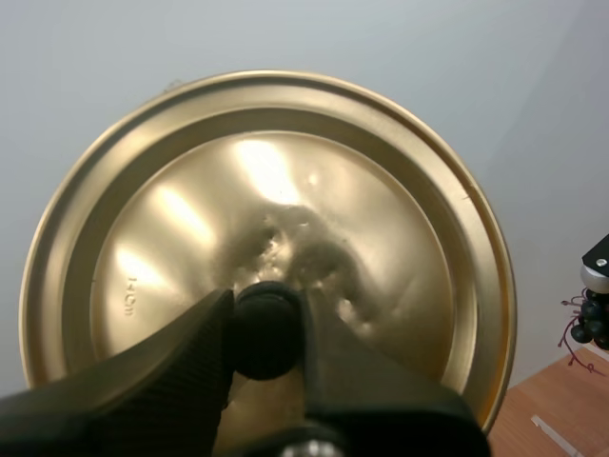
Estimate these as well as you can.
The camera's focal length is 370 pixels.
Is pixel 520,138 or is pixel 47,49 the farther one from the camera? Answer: pixel 520,138
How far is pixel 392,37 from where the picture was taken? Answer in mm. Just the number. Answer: 423
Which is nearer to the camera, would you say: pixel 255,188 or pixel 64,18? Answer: pixel 255,188
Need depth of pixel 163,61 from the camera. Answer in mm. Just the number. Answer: 370
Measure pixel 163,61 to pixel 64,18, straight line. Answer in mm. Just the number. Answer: 90
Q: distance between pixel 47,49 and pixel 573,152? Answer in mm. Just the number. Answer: 656
